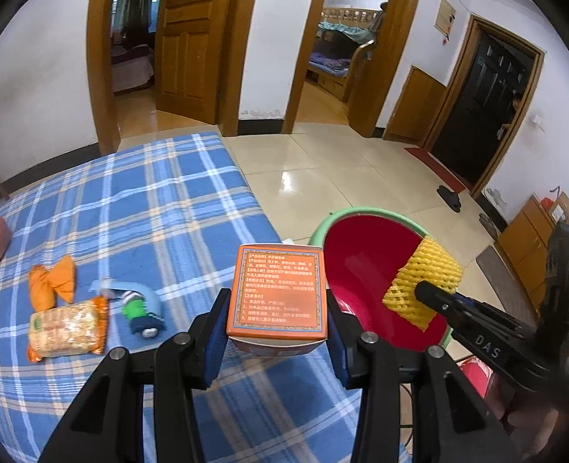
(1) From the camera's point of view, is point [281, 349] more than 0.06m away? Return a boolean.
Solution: true
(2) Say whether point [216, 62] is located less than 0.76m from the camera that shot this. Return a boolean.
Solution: false
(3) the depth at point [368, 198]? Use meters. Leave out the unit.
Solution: 1.32
